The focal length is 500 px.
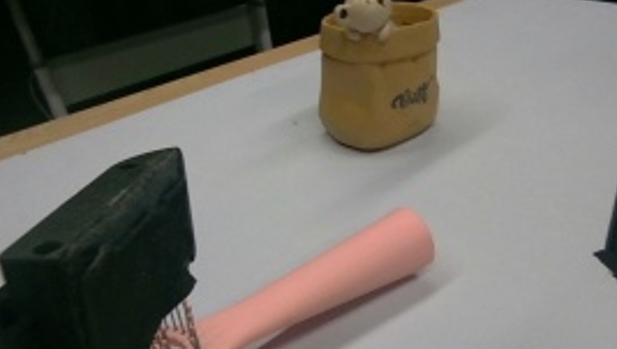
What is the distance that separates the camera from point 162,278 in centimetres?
8.8

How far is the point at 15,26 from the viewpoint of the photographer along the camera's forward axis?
4.895 feet

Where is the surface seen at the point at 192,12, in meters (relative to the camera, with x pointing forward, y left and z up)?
(1.865, 0.402, 0.573)

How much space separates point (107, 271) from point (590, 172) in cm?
28.7

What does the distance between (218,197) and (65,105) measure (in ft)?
4.988

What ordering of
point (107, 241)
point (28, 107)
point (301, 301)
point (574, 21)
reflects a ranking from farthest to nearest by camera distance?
point (28, 107)
point (574, 21)
point (301, 301)
point (107, 241)

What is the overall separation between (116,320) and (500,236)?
21.0cm

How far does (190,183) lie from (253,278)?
10.7cm

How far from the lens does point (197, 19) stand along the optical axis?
6.095ft

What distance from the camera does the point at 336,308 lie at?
0.218 meters

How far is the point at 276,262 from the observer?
0.250 metres

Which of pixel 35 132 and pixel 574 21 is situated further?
pixel 574 21

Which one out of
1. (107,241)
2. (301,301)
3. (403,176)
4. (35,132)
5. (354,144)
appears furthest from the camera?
(35,132)

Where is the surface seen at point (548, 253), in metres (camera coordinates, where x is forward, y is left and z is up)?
(0.228, -0.116, -0.038)

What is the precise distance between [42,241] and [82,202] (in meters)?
0.011

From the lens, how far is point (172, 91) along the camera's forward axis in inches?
20.90

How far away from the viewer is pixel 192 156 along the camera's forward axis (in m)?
0.360

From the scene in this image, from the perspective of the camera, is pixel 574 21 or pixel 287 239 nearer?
pixel 287 239

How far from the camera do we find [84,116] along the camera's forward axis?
0.492 meters

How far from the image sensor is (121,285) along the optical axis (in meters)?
0.076

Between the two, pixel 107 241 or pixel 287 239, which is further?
pixel 287 239

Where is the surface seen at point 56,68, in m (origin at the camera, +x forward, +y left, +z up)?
(1.612, 0.748, 0.317)

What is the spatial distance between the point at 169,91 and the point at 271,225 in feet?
0.991
